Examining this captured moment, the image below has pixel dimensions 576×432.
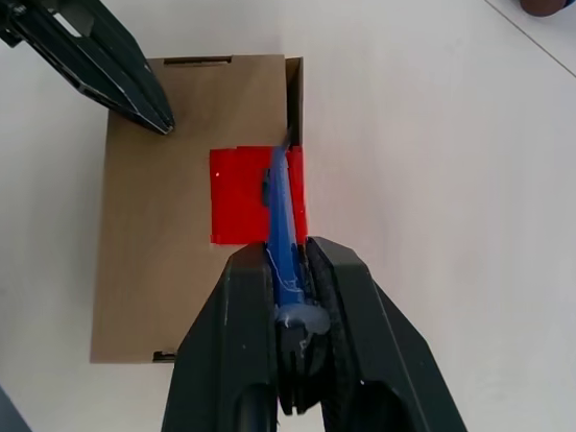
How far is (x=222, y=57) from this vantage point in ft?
0.67

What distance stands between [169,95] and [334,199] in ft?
0.37

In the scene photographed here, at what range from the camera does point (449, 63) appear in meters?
0.28

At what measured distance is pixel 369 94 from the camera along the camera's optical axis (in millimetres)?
272

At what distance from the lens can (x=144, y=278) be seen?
180 mm

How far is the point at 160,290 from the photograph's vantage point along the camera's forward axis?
17.9cm

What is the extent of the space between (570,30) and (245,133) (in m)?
0.25

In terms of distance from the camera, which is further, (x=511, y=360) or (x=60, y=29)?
(x=511, y=360)

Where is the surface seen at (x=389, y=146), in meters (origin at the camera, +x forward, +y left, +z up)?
(0.264, -0.064, 0.044)

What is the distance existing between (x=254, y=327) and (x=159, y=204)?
0.14 metres

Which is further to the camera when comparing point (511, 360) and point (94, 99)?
point (511, 360)

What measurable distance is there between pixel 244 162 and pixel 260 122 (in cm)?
2.2

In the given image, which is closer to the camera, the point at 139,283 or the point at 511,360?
the point at 139,283

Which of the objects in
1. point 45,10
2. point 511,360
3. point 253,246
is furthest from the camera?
point 511,360

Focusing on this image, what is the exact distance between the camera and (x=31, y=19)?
154 millimetres

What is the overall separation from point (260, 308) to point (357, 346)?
1.6cm

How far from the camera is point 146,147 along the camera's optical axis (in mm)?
192

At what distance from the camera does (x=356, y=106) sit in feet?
0.89

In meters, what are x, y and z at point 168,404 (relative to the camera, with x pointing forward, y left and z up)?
(0.056, 0.017, -0.026)

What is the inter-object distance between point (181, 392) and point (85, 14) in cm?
17.4

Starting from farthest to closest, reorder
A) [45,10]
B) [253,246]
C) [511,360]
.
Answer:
[511,360]
[45,10]
[253,246]

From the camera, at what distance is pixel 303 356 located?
0.07 m

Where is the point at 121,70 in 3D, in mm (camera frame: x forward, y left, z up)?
(173, 72, 63)
